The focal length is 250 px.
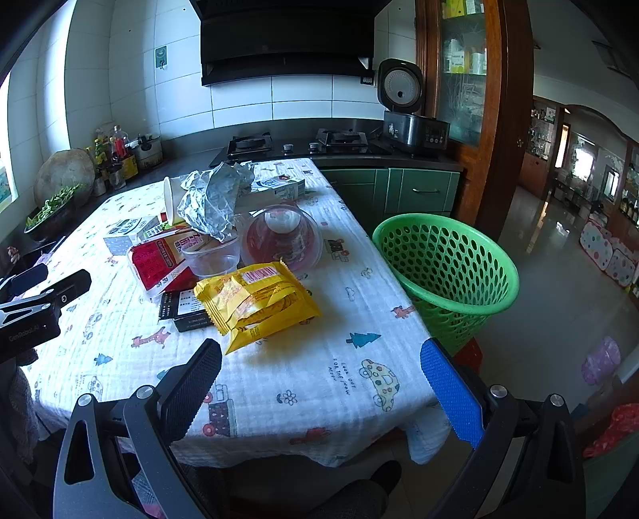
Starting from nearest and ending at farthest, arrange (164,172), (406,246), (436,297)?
(436,297) → (406,246) → (164,172)

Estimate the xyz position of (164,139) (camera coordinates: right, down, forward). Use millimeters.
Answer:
(-859, -742, 1031)

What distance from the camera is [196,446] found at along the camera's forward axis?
0.150m

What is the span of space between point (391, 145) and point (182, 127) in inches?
44.29

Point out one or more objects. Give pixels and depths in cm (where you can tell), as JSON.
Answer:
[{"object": "clear domed lid", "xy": [283, 235]}, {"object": "black leaflet", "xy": [181, 309], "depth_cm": 22.4}, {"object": "wrapper", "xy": [255, 300], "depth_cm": 19.6}, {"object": "green basket", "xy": [443, 267], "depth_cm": 50.3}, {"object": "gas stove", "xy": [295, 144]}]

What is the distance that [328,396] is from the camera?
0.178 m

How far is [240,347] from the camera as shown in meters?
0.199

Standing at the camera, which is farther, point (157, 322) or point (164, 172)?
point (164, 172)

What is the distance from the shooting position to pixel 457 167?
3.048 feet

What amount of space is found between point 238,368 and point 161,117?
1433 mm

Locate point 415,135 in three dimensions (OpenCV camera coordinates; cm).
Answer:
(41.1, -57.9, 87.0)

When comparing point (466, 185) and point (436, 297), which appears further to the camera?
point (466, 185)

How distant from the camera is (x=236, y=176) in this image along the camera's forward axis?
229 mm

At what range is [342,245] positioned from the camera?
0.344m

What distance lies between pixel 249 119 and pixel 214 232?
120.1cm

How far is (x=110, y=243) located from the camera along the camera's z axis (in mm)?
321

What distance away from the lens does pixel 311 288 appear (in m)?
0.275

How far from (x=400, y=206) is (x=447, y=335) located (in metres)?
0.798
